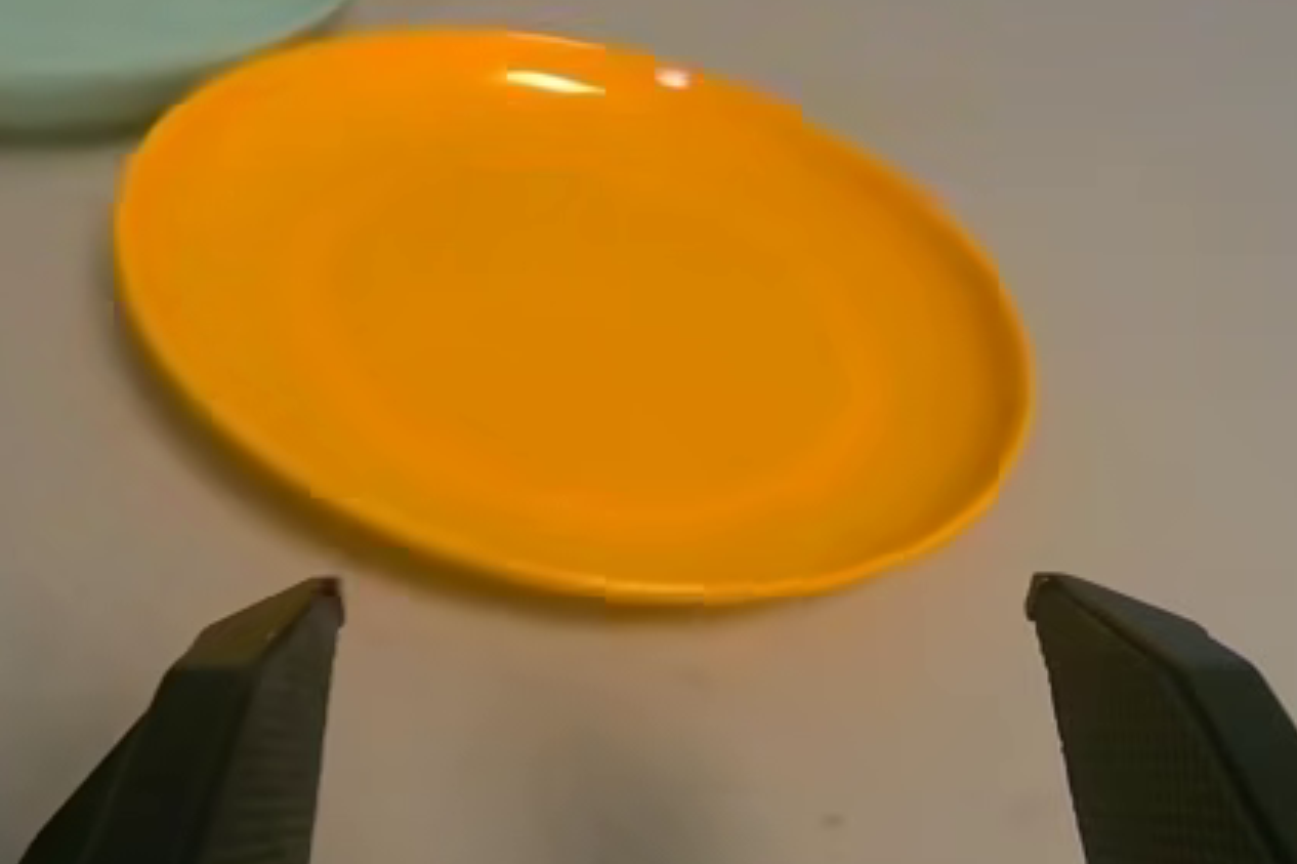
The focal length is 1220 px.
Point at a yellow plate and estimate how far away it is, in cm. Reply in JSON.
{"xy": [567, 299], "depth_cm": 26.9}
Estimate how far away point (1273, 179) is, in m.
0.387
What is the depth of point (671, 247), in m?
0.288
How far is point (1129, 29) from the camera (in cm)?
44.2
